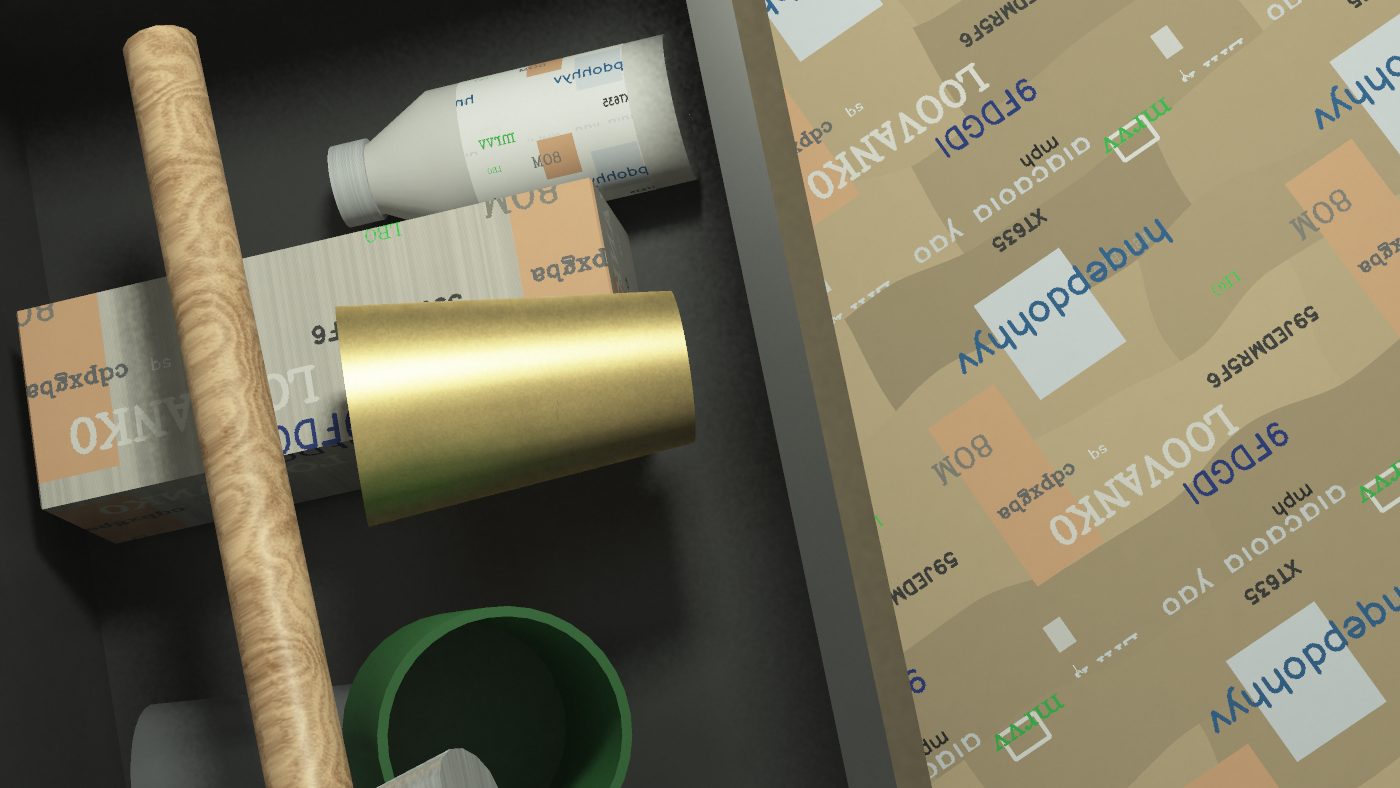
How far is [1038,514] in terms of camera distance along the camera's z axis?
37.55 inches

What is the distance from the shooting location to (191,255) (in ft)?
2.795

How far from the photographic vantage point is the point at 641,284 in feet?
3.232

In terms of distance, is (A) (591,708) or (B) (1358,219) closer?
(A) (591,708)

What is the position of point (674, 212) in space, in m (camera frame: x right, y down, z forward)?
(-0.009, -0.066, 0.987)

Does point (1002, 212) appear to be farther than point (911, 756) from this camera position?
Yes

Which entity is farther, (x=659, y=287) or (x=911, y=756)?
(x=659, y=287)

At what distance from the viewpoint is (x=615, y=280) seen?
92.7 centimetres

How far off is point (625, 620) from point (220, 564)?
0.500 ft

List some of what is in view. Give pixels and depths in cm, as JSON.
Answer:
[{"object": "cup", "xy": [508, 392], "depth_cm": 84.4}]

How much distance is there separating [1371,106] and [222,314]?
411 millimetres

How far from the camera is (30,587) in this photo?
0.935 m

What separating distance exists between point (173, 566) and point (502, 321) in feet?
0.691

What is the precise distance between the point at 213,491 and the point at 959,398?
0.282 metres

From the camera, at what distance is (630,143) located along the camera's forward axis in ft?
3.096

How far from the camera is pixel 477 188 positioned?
951 mm

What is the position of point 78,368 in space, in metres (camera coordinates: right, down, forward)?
(-0.215, -0.009, 0.938)

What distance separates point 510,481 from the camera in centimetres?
86.0
